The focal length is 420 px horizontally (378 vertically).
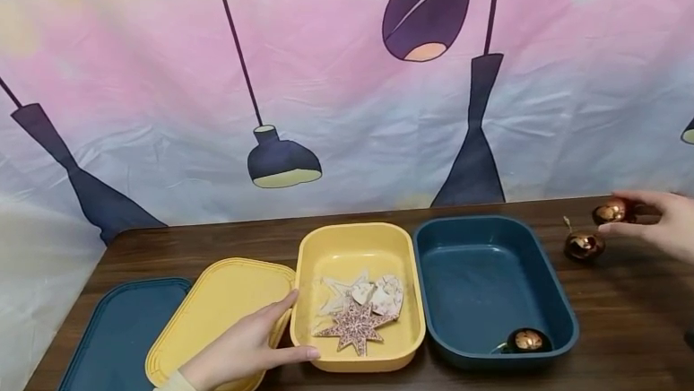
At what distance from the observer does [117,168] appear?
657mm

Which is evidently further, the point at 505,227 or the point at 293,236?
the point at 293,236

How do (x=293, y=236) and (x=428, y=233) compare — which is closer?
(x=428, y=233)

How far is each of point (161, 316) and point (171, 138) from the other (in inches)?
11.72

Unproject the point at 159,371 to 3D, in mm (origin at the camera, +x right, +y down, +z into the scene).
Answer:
(-245, 256, 515)

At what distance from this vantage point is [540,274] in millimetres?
570

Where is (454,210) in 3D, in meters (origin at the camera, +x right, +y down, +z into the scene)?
(0.186, 0.030, 0.753)

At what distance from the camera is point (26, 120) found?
1.756 ft

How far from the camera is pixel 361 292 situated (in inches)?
23.71

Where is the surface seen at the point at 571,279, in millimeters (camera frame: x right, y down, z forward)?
(316, 134, 618)

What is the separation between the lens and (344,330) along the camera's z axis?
0.559 m

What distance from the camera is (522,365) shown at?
0.512 m

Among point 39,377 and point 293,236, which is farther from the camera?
point 293,236

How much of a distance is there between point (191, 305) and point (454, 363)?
0.378m

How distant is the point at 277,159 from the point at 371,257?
221mm

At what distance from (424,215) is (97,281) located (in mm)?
582

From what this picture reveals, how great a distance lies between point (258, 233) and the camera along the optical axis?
0.761 metres

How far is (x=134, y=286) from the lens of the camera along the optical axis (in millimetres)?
649

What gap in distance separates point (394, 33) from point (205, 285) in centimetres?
46.6

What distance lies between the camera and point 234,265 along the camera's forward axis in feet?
2.174

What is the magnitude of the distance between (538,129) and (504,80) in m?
0.104
